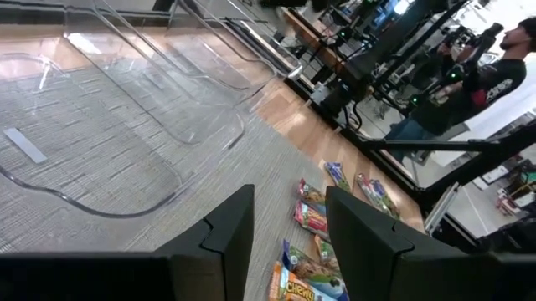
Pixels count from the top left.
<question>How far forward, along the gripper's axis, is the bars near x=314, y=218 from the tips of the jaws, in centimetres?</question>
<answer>22.6 centimetres</answer>
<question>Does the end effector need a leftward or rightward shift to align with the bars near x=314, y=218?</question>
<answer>Right</answer>
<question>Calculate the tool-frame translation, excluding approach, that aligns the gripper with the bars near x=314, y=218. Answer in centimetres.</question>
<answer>5.1 centimetres to the right, 15.9 centimetres down</answer>
